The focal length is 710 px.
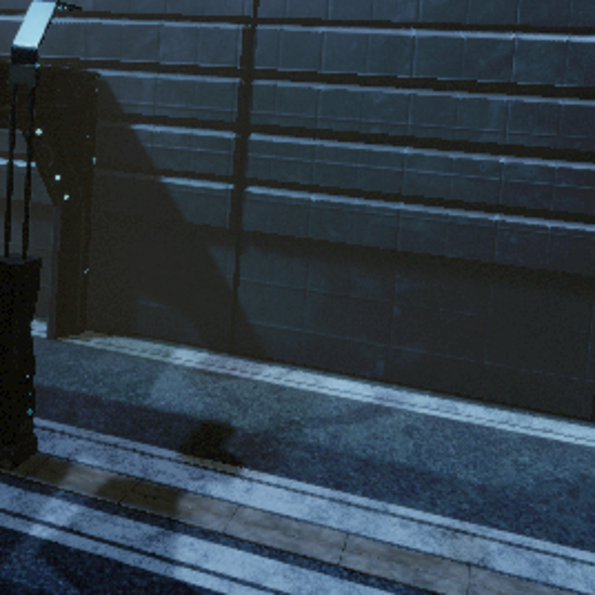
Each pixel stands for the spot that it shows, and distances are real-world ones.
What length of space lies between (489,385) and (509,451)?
1658mm

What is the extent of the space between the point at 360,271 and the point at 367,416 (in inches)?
93.6

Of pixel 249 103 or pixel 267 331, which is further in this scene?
pixel 267 331

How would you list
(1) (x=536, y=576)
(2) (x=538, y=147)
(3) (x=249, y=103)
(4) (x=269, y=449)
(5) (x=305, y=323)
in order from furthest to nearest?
1. (5) (x=305, y=323)
2. (3) (x=249, y=103)
3. (2) (x=538, y=147)
4. (4) (x=269, y=449)
5. (1) (x=536, y=576)

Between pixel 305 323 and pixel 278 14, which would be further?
pixel 305 323

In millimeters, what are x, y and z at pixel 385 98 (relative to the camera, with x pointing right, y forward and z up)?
(1416, 11289, 3274)

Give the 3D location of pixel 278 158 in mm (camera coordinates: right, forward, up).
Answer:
(-343, 11982, 2429)

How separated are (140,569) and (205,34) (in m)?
8.34

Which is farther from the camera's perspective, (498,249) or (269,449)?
(498,249)

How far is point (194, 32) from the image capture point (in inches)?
464

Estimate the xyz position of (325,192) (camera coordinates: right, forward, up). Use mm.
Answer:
(452, 12140, 1872)

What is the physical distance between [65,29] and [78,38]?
34cm

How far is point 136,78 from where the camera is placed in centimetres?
1227

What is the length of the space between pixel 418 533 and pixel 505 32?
24.3 feet

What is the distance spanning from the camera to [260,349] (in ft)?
43.1

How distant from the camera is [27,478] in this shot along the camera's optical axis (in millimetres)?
8724

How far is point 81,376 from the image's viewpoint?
11.7 m

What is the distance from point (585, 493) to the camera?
32.4 ft

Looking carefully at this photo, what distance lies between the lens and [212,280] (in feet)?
42.9

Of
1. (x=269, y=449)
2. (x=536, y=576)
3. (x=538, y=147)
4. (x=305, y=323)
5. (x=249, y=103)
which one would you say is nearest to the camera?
(x=536, y=576)

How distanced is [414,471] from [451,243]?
11.9 ft

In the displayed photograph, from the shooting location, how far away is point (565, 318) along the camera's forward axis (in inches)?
460

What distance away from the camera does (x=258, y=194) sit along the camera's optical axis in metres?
12.2
